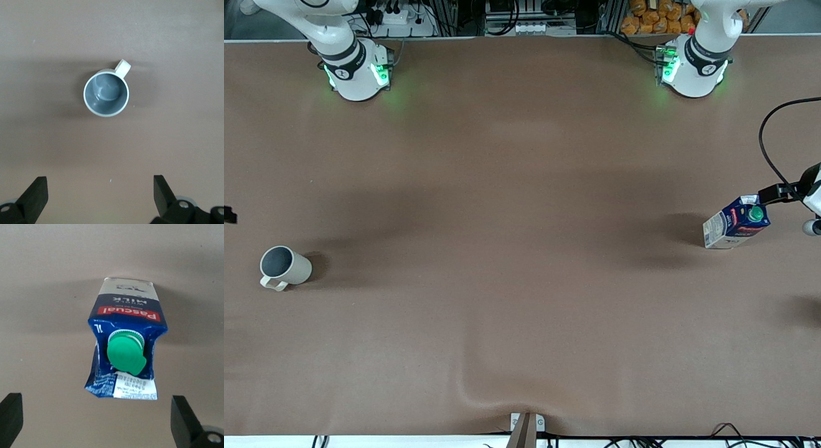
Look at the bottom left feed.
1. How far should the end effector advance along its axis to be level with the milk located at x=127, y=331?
around 0.057 meters
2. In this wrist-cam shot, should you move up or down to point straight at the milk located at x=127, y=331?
up
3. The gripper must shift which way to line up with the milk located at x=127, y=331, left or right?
right
